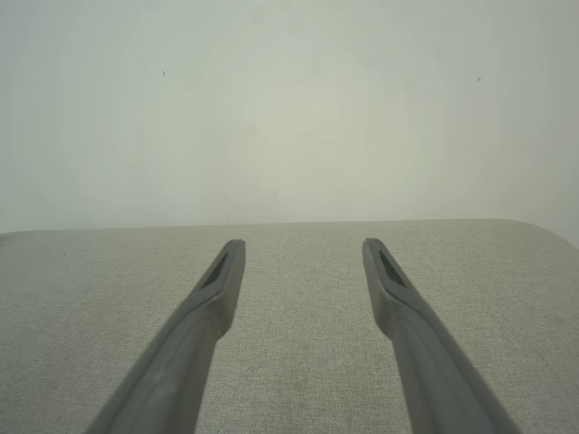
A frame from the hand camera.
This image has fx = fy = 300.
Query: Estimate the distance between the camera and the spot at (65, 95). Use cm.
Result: about 60.6 centimetres
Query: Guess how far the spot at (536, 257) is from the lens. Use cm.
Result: about 32.6 centimetres
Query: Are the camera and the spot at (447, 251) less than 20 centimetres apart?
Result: no
